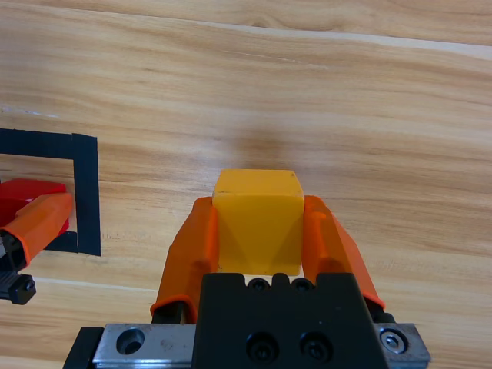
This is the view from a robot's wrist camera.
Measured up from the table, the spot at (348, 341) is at 18 centimetres.
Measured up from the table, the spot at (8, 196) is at 4 centimetres.
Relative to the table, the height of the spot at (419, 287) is 0 centimetres.
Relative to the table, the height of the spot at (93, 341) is 17 centimetres.
